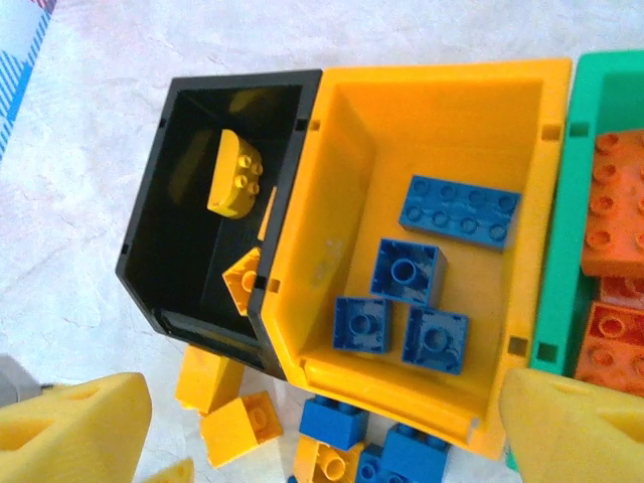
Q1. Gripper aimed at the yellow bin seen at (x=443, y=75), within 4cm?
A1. no

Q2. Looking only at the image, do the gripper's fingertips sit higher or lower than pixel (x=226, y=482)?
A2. higher

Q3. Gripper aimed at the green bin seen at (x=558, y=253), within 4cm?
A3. no

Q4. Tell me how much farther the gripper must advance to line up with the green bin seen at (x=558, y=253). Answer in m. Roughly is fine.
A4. 0.07m

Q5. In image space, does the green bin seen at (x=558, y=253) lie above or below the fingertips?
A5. above

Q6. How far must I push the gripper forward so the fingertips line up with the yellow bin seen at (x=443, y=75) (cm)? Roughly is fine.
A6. 14cm

